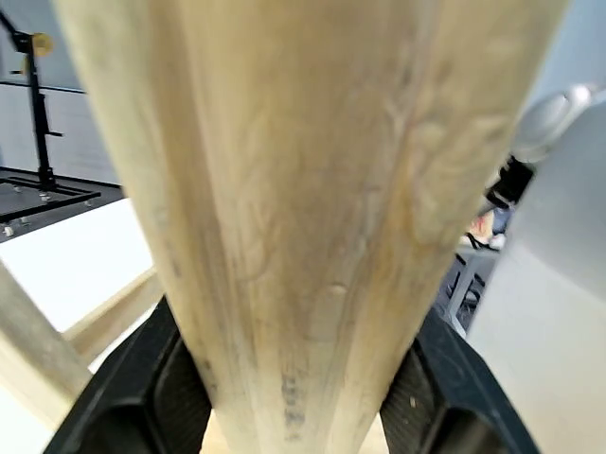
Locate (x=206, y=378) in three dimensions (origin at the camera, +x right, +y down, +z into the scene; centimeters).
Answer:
(-2.1, 2.9, 6.3)

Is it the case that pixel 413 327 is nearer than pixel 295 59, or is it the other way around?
pixel 295 59

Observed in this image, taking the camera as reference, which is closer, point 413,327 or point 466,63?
point 466,63

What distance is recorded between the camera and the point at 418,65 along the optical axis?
32mm

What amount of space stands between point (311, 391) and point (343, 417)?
1.3 cm

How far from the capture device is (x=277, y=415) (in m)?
0.068

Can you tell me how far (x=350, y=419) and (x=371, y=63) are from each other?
0.236ft

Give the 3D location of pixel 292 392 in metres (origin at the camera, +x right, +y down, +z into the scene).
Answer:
(-0.002, 0.032, 0.063)

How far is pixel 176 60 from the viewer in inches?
1.28

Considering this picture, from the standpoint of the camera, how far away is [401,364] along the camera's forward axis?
0.062 meters

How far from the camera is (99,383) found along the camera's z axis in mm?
54

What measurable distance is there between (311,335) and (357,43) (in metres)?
0.046

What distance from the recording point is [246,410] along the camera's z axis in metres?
0.068

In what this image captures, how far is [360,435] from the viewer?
75mm

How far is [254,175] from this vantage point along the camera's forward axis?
0.126ft

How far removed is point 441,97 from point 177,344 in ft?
0.201

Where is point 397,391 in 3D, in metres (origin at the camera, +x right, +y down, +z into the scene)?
(0.021, 0.032, 0.064)

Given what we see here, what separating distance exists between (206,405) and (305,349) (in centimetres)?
3.3

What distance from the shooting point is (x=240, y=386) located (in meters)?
0.063

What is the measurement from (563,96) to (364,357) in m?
0.299

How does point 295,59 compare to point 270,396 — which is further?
point 270,396
